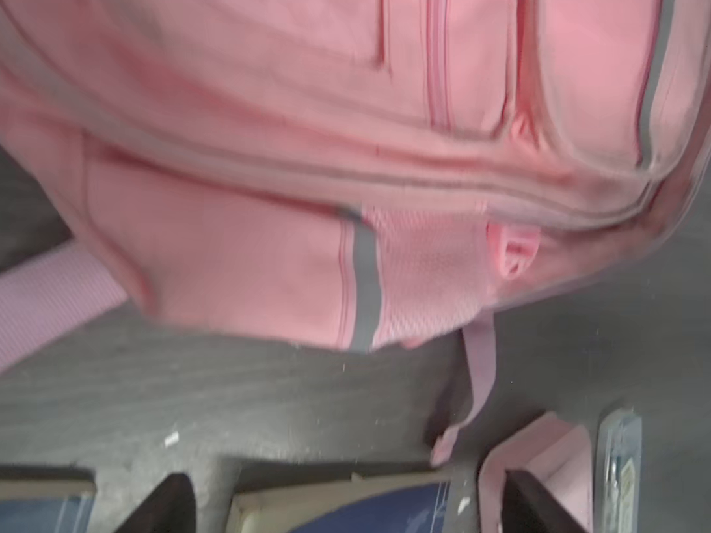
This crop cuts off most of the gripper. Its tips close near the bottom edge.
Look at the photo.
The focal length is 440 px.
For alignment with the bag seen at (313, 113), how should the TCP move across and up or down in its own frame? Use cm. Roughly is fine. left 1 cm, up 6 cm
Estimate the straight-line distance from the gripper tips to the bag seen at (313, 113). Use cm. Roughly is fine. 10 cm
